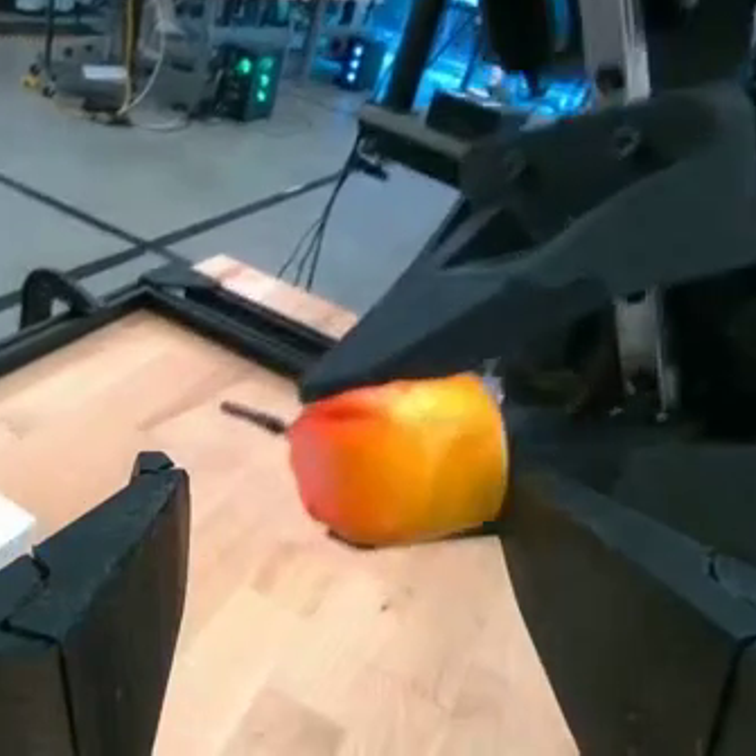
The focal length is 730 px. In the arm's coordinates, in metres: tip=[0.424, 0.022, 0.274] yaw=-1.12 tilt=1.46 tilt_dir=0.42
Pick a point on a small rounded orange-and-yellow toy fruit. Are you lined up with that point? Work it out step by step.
Small rounded orange-and-yellow toy fruit: pixel (398, 443)
Spot straight below the gripper: (339, 484)
Gap right in the image ≈ 0.003 m
Gap up in the image ≈ -0.007 m, ignoring height (the point only appears above the landing spot because of the viewpoint)
Image right, in the arm's axes = (cos(yaw), sin(yaw)) = (cos(-1.12), sin(-1.12)) = (0.436, -0.900)
Image up, in the arm's axes = (-sin(yaw), cos(yaw)) = (0.900, 0.436)
Move = gap right * image right + gap up * image up = 0.003 * (0.436, -0.900) + (-0.007) * (0.900, 0.436) = (-0.005, -0.006) m
Target = tip + move = (0.424, 0.022) + (-0.005, -0.006) = (0.419, 0.016) m
Distance to move = sqrt((-0.005)^2 + (-0.006)^2) = 0.008 m
Lined up (within 0.02 m)? 0.008 < 0.02, so yes
